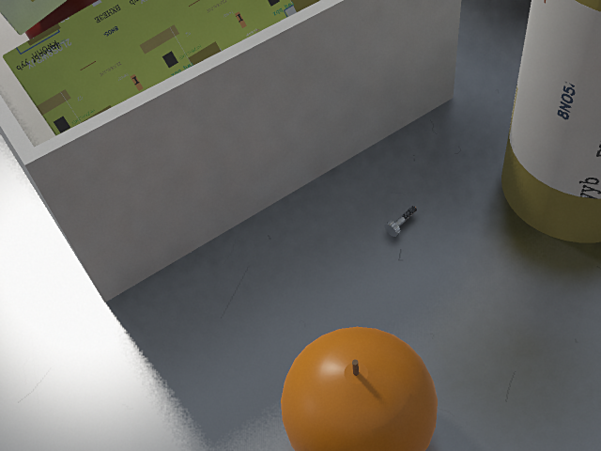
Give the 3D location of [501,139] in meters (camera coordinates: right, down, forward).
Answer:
(0.127, -0.054, 0.487)

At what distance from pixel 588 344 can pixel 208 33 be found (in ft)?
0.86

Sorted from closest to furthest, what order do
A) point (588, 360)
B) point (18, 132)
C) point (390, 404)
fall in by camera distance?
point (390, 404) → point (18, 132) → point (588, 360)

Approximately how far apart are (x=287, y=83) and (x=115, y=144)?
9.9 cm

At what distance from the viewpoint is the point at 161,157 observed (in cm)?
39.2

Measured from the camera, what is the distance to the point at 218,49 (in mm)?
426

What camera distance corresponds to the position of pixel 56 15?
1.695 feet

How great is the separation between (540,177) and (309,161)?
0.14 m

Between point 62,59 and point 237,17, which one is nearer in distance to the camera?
point 62,59

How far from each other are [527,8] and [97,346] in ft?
1.25

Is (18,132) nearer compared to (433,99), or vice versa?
(18,132)

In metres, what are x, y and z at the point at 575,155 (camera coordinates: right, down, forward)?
(0.137, -0.035, 0.384)

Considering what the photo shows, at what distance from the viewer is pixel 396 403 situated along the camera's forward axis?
324 mm

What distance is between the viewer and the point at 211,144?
16.04 inches

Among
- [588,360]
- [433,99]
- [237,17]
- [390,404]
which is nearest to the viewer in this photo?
[390,404]

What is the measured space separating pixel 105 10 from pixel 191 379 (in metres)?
0.20

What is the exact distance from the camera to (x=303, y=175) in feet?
1.55

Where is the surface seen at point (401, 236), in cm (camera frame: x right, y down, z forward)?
(5.9, 0.6, 45.0)

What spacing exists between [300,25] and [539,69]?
119mm

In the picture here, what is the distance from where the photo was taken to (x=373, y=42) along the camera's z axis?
1.409ft

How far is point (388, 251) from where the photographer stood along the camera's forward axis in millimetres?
444

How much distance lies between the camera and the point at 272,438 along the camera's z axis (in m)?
0.38

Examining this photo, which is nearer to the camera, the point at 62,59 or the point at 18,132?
the point at 18,132
